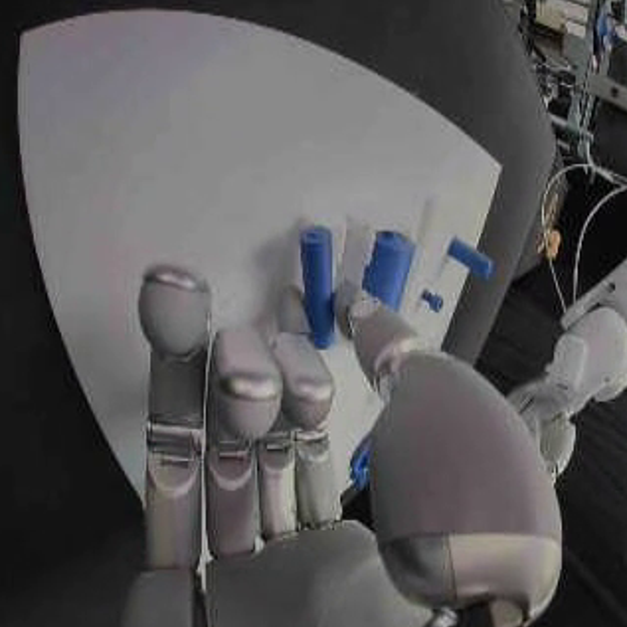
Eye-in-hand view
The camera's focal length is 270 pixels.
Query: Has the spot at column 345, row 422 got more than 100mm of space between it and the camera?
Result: yes
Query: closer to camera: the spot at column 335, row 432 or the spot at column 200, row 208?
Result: the spot at column 200, row 208
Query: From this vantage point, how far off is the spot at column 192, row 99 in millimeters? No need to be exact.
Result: 83mm
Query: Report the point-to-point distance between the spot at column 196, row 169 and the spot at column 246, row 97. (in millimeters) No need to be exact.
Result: 30mm
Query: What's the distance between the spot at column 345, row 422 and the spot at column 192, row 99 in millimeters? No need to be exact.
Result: 241mm
